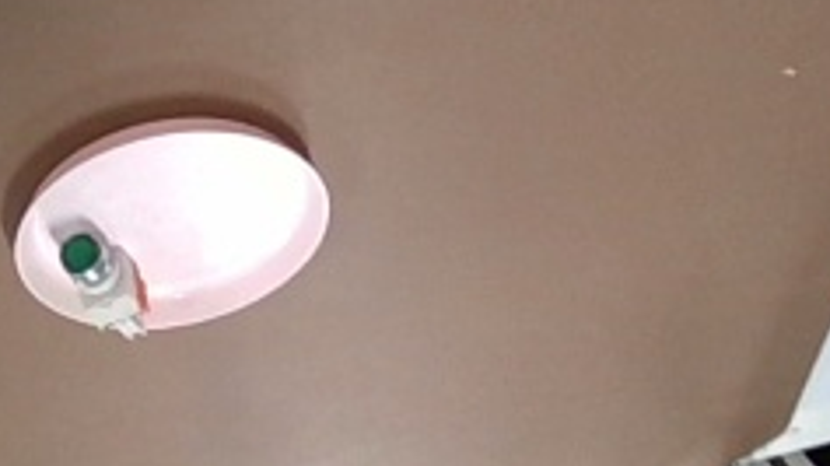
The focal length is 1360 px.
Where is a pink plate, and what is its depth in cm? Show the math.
Pixel: (218, 222)
Opposite edges: (19, 224), (327, 224)
Size in pixels = 327 - 19 = 308 px
Physical size ≈ 18.2 cm
Distance from the camera = focal length * physical size / size in pixels = 1360 * 18.2 / 308 = 80.4 cm
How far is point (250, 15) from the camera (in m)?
0.69
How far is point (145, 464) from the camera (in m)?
1.04
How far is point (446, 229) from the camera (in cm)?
88.2
